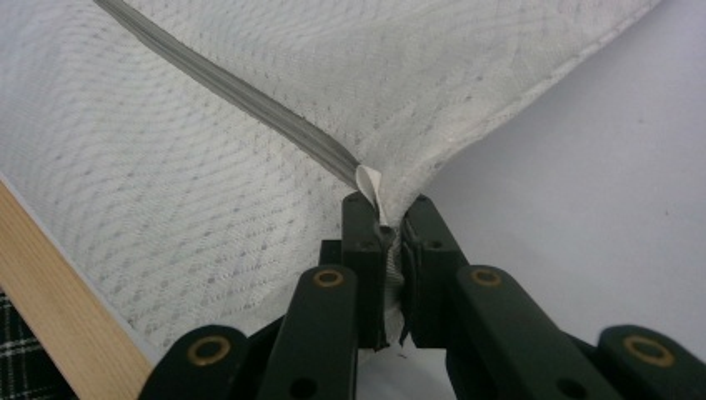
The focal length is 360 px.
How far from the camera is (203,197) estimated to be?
0.151 meters

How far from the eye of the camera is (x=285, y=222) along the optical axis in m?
0.137

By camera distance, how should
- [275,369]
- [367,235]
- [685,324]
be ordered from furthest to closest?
[685,324], [367,235], [275,369]

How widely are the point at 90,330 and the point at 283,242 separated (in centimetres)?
8.5

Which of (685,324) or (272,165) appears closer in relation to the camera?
(685,324)

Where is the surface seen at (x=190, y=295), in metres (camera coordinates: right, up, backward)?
(-0.054, -0.032, -0.122)

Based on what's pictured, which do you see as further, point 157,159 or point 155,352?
point 157,159

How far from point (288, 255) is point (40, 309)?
4.24 inches

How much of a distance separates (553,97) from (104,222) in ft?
0.608

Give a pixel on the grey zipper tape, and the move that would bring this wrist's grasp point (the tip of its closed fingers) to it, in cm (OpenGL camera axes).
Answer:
(250, 100), offset (-5.7, 5.6, -5.9)

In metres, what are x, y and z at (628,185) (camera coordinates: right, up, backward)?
(0.098, 0.005, -0.126)

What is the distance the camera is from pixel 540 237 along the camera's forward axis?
0.406 feet

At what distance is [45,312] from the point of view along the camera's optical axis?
144 mm

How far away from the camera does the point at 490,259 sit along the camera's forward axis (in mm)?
123

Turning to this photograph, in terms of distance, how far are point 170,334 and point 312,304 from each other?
2.94 inches

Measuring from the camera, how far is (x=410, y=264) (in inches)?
3.18

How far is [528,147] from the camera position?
0.443 ft

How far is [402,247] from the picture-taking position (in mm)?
87
